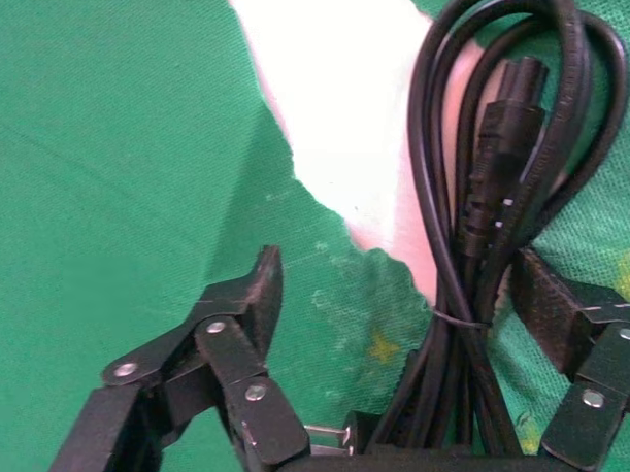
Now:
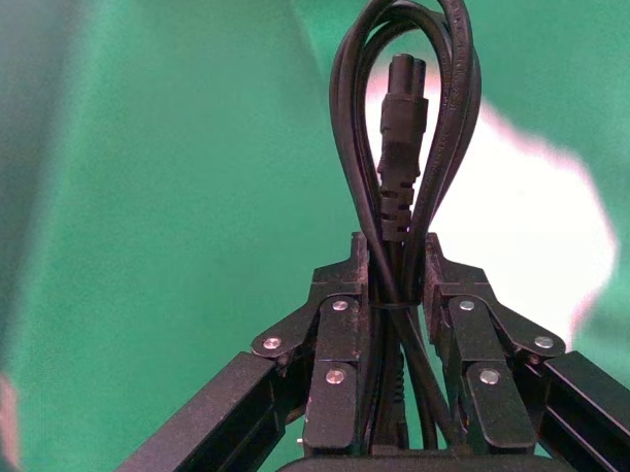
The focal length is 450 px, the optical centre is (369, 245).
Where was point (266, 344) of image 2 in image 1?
on the gripper
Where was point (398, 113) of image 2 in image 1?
moved
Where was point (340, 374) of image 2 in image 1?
on the gripper
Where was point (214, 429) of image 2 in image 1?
on the gripper
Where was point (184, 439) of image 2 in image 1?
on the gripper
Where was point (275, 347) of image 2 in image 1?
on the gripper
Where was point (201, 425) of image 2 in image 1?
on the gripper
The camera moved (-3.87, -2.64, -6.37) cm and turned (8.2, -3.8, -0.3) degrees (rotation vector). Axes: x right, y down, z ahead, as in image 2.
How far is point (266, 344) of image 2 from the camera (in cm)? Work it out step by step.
Match in image 1: it moves with the camera, so can't triangulate
Estimated depth: about 10.7 cm
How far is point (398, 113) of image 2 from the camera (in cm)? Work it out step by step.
Match in image 1: it moved, so can't triangulate
Estimated depth: about 14.2 cm
